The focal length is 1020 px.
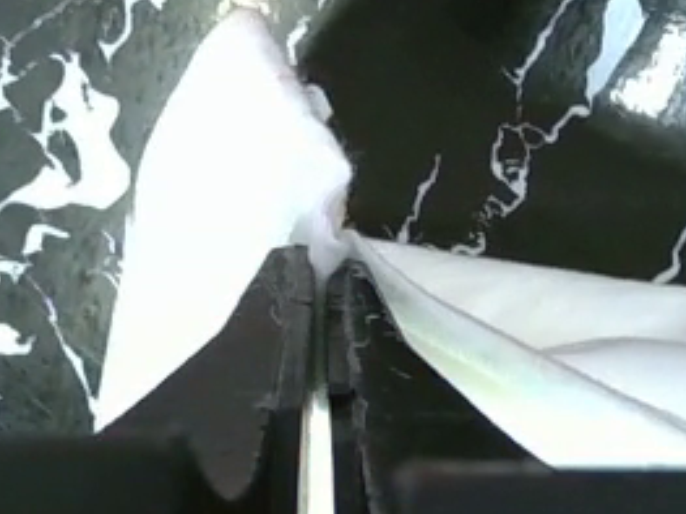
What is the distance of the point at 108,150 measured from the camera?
25.1 centimetres

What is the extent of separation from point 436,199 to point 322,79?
39 millimetres

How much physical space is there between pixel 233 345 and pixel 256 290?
0.067ft

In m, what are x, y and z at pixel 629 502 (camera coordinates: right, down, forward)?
(0.011, 0.010, 0.041)

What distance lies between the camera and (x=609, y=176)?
232 mm

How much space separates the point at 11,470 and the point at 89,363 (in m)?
0.245

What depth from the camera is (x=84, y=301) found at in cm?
26.8

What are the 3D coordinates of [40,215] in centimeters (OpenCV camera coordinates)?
(-7.8, -1.1, 26.1)

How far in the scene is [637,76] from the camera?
222 millimetres

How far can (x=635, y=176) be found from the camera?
0.759 ft

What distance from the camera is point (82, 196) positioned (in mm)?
257

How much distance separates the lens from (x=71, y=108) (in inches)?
9.76

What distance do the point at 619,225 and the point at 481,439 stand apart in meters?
0.163

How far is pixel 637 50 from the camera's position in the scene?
0.722 ft

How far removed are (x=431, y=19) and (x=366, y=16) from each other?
0.58 inches

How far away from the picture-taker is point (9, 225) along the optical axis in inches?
10.38

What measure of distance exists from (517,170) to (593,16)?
0.128ft

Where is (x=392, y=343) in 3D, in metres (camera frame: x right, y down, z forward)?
(0.005, 0.009, 0.110)
